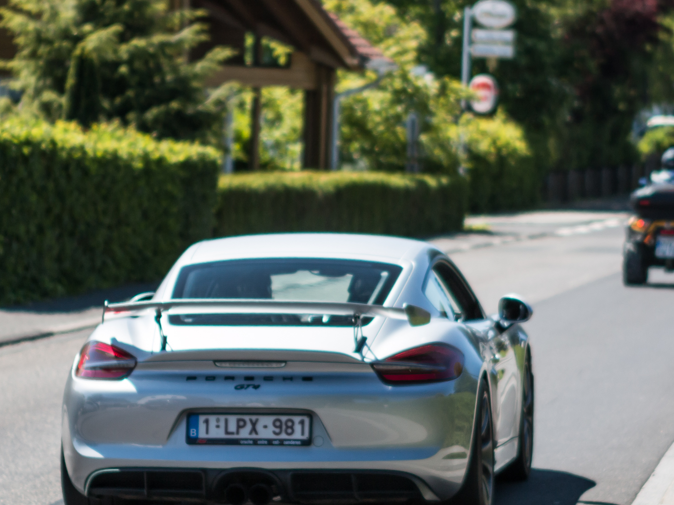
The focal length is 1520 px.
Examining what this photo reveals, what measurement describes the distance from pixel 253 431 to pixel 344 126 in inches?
1274

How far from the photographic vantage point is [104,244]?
19328mm

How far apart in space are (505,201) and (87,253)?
91.3ft

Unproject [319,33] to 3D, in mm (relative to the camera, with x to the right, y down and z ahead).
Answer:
(-391, -4898, 34138)

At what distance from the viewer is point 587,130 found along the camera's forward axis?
55.8 meters

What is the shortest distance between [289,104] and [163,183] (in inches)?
754

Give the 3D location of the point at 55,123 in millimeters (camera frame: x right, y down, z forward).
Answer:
(-3929, -1806, 21537)

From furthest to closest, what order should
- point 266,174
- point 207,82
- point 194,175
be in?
point 207,82, point 266,174, point 194,175

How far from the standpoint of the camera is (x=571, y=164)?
54.7 m

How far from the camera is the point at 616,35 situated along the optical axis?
178ft

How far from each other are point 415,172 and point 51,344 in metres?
21.9

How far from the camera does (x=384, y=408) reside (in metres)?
6.06

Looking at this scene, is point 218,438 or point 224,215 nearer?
point 218,438

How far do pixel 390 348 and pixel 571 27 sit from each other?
4977cm

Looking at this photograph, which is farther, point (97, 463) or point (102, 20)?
point (102, 20)

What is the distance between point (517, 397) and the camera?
7.64 meters

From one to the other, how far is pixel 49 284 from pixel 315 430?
40.3 feet

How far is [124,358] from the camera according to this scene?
6.29 metres

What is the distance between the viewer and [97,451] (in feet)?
20.5

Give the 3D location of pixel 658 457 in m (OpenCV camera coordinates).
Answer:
(1.84, 1.17, 8.60)

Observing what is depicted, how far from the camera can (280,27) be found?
3434 cm

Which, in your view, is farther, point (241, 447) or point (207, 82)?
point (207, 82)

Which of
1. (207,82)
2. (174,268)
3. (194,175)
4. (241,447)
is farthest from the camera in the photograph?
(207,82)
